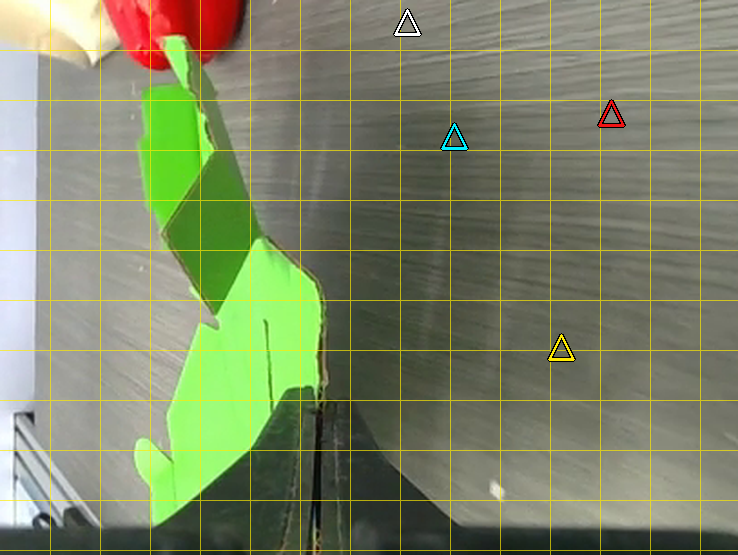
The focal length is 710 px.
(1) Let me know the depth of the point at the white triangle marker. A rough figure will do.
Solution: 27cm.
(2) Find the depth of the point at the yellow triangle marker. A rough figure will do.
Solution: 22cm.
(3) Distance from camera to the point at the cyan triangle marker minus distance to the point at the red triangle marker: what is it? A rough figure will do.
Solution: 5cm.
